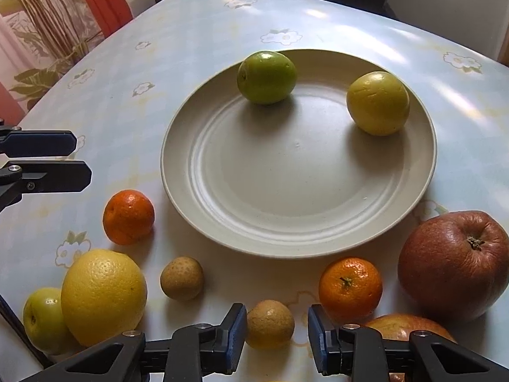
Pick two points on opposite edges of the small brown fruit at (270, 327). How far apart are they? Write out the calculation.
Real span ≈ 2.4 cm
Opposite edges: (269, 349), (272, 299)
Apparent span = √((272 − 269)² + (349 − 299)²) = 50 px
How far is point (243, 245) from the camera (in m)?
0.189
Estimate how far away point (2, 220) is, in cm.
26.9
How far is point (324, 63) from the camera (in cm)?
25.6
